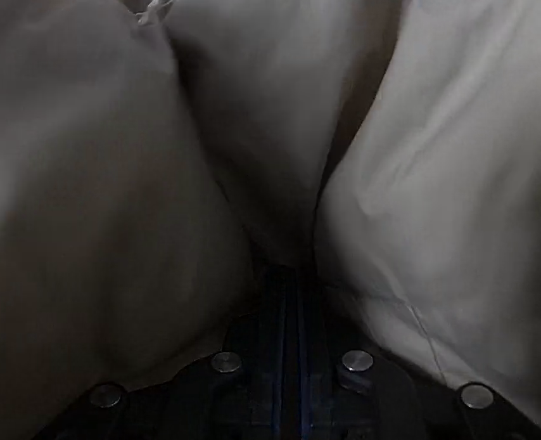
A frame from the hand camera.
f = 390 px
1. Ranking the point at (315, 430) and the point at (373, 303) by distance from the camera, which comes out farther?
point at (373, 303)
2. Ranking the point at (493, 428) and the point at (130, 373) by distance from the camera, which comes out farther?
point at (130, 373)
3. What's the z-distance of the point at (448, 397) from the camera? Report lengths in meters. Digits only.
0.070
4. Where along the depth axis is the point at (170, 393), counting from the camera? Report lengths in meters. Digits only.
0.072
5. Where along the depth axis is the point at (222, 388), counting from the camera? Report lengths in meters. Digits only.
0.076
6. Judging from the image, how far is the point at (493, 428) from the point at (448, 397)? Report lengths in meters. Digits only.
0.013
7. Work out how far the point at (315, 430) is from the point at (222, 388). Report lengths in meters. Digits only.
0.021
